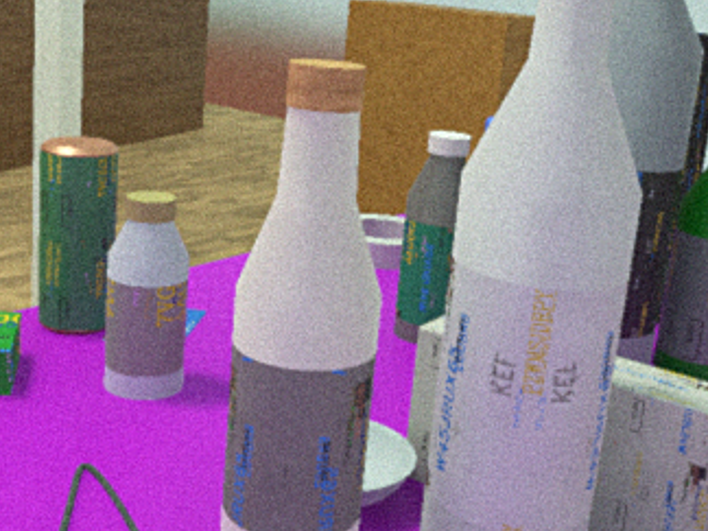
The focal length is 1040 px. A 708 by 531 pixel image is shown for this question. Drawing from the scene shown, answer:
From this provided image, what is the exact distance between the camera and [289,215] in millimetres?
403

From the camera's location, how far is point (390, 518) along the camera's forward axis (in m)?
0.53

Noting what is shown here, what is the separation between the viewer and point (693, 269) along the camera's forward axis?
73.4cm

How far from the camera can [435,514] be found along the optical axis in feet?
1.54

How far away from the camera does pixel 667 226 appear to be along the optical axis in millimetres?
698

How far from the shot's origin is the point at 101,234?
0.71 m

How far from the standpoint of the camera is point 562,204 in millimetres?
408

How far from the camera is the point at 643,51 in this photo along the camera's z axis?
2.137ft
